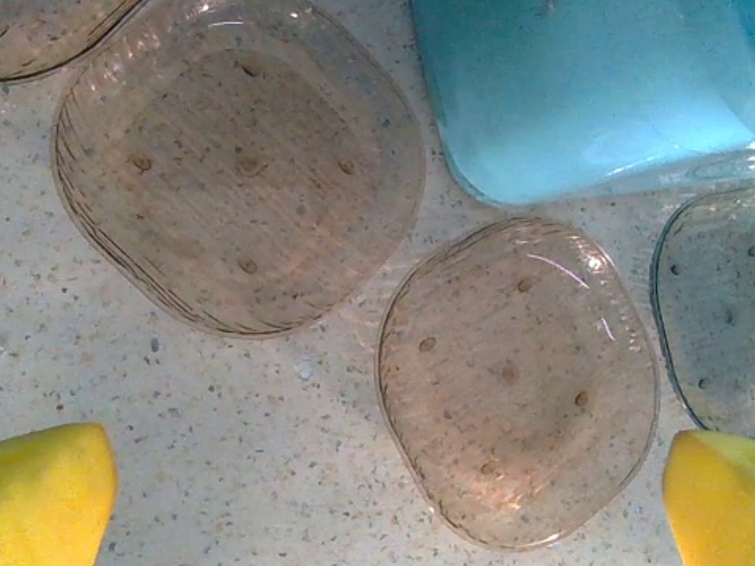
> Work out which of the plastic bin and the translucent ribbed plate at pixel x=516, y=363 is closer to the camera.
The nearer one is the plastic bin.
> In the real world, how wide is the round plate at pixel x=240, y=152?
Close to 5.8 inches.
